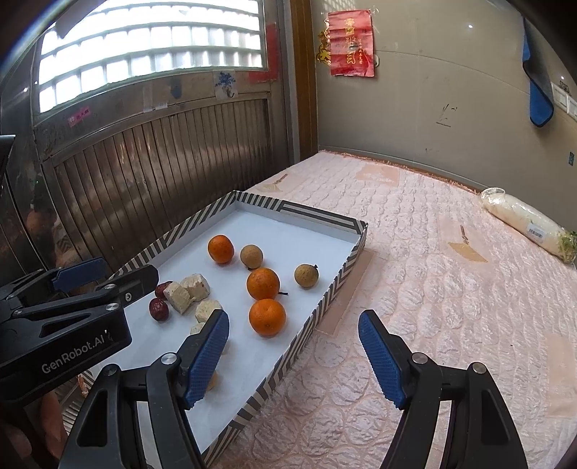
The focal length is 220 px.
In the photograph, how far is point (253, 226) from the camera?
32.3 centimetres

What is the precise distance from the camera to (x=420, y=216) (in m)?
0.334

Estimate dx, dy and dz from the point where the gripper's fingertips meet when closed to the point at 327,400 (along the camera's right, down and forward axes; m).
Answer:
(0.028, 0.074, 0.013)

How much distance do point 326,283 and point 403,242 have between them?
0.451 feet

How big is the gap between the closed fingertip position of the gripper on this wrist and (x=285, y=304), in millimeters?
87

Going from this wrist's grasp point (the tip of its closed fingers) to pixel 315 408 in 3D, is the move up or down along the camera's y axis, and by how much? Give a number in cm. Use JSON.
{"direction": "down", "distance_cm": 7.7}

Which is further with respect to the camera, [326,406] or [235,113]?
[235,113]

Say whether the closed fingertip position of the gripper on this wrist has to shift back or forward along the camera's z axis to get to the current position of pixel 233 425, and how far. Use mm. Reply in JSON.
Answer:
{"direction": "back", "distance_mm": 24}

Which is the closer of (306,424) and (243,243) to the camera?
(306,424)

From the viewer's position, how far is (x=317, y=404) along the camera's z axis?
140mm

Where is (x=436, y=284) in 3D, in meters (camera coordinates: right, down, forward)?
(0.174, 0.033, 0.220)

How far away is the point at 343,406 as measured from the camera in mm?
138

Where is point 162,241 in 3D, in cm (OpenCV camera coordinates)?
(-16.9, -1.9, 25.9)

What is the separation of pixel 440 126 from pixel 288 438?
82.2 cm

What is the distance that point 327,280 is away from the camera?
0.773 feet

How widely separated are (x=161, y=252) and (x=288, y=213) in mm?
186

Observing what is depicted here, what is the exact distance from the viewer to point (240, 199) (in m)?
0.347

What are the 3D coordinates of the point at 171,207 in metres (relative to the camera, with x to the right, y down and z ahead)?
(-0.267, -0.111, 0.444)

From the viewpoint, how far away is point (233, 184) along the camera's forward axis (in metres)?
0.590

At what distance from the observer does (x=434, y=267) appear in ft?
0.785

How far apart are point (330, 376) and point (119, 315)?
6.01 inches

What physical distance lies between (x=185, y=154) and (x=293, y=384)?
48.7 cm

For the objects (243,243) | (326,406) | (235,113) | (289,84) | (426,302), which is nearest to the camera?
(326,406)

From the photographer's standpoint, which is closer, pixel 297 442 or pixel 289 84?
pixel 297 442

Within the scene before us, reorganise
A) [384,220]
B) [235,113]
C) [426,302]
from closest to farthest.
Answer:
[426,302] → [384,220] → [235,113]

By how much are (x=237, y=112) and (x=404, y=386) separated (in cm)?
63.5

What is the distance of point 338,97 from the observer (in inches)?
24.91
